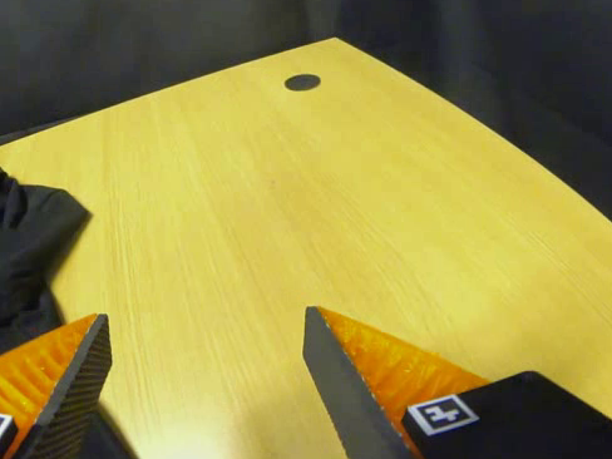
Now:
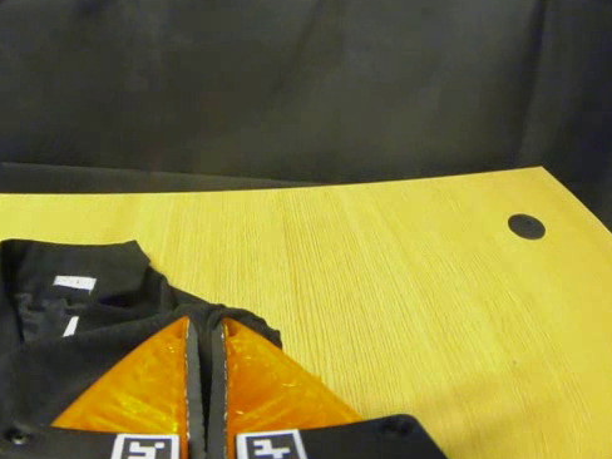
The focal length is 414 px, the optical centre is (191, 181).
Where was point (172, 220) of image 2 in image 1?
[31, 150]
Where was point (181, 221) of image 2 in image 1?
[37, 149]
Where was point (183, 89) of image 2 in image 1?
[25, 61]
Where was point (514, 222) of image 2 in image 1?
[291, 82]
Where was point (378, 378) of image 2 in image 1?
[153, 206]
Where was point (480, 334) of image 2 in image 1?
[243, 159]
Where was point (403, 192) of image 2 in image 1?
[198, 86]
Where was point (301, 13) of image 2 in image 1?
out of view
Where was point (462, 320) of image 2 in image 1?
[227, 153]
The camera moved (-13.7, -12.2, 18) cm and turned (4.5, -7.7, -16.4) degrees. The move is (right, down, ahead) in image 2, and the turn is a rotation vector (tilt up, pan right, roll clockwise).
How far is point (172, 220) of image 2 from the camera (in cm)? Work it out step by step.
Same point in image 1: (31, 150)
Lens distortion: too large to triangulate
Depth by eye ≈ 51.1 cm
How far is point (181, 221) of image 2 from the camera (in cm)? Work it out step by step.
Same point in image 1: (37, 149)
Lens distortion: too large to triangulate
Depth by eye ≈ 50.6 cm
